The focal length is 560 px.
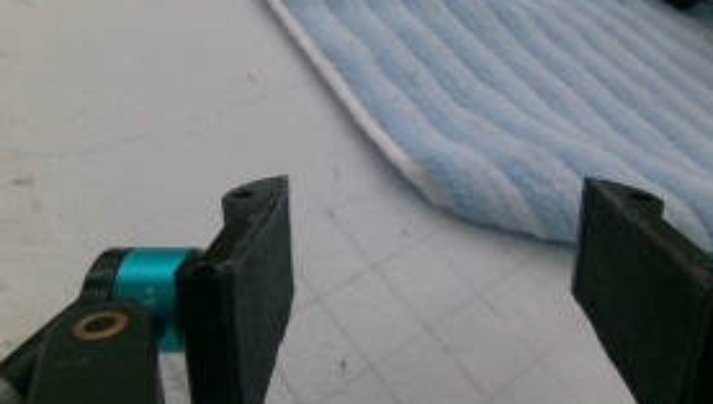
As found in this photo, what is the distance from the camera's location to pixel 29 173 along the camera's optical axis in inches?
6.63

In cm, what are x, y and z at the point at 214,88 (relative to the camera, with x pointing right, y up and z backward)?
(-5.2, 4.2, -20.6)

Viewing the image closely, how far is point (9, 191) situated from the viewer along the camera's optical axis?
16.3 centimetres

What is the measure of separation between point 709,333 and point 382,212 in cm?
11.6

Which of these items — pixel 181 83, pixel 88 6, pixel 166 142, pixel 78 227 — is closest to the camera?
pixel 78 227

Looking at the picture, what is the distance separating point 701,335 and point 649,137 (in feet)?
0.587

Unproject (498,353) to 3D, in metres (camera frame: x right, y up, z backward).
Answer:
(0.038, -0.041, -0.149)

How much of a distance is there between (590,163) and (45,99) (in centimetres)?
19.0

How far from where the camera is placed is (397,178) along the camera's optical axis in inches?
7.44

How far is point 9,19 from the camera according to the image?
21.7cm

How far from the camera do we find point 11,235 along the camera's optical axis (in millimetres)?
153

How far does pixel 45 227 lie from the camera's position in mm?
156

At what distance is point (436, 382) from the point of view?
0.463 ft

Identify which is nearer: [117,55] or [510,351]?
[510,351]

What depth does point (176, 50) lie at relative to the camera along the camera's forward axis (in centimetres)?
21.9

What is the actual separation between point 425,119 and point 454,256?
64 mm

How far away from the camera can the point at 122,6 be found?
0.765 feet

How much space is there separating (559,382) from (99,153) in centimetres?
15.1

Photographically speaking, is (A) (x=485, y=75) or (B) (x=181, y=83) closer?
(B) (x=181, y=83)

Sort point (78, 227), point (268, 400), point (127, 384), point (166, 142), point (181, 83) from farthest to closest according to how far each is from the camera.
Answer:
1. point (181, 83)
2. point (166, 142)
3. point (78, 227)
4. point (268, 400)
5. point (127, 384)

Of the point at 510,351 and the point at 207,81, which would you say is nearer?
the point at 510,351

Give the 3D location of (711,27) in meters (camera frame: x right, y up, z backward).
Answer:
(0.202, 0.100, -0.306)
